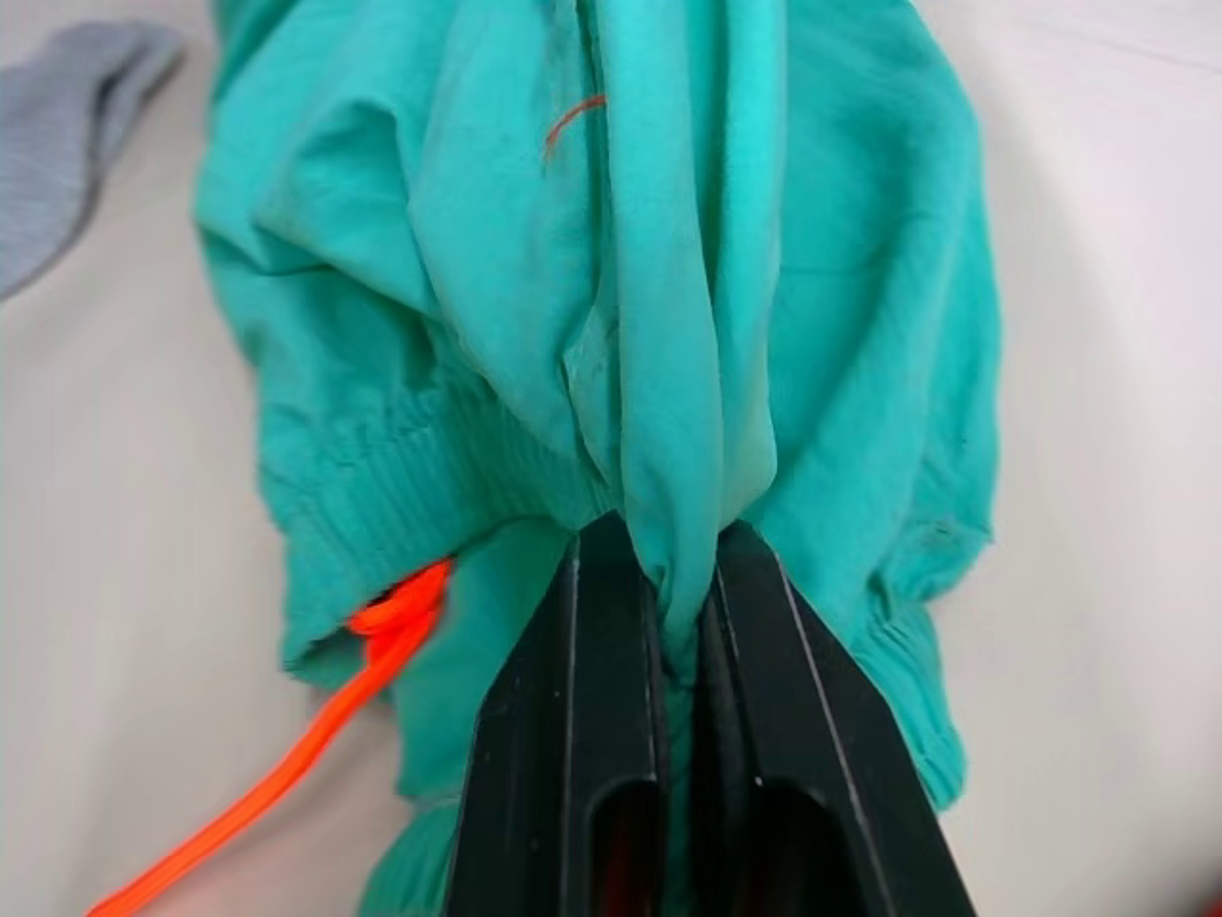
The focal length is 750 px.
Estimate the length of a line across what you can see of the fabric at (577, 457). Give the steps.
Real size ≈ 14.2 cm
Edges: (260, 457), (993, 457)
Size in pixels = 993 - 260 = 733 px
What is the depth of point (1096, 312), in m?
0.15
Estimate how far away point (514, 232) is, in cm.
11.0
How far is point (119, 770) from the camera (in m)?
0.16
